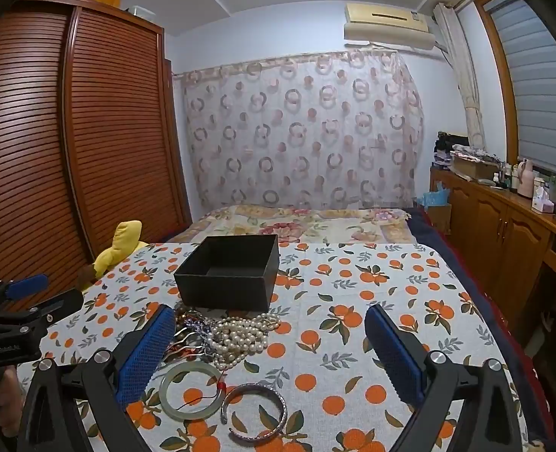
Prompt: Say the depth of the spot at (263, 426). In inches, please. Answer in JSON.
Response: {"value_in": 5.8}

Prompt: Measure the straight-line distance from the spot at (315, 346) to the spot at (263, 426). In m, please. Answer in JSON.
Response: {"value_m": 0.109}

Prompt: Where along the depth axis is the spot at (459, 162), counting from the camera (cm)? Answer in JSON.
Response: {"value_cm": 136.8}

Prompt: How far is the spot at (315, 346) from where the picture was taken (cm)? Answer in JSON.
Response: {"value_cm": 23.3}

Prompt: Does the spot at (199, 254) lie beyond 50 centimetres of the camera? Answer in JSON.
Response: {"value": false}

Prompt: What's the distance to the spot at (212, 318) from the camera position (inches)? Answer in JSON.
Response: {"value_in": 11.4}

